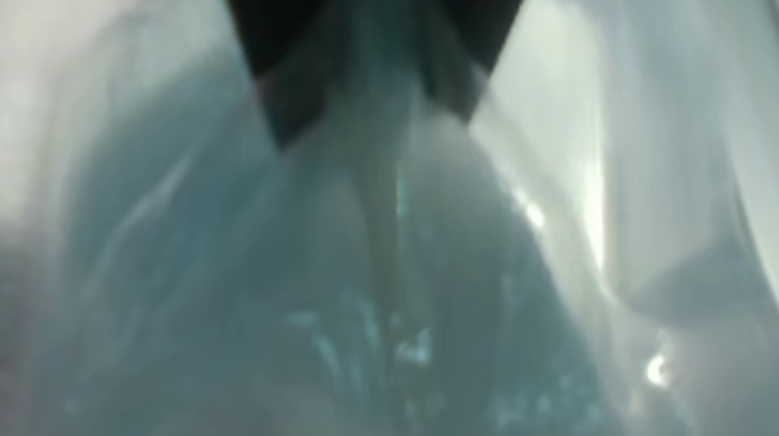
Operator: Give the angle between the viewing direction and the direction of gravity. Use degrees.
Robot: 32°
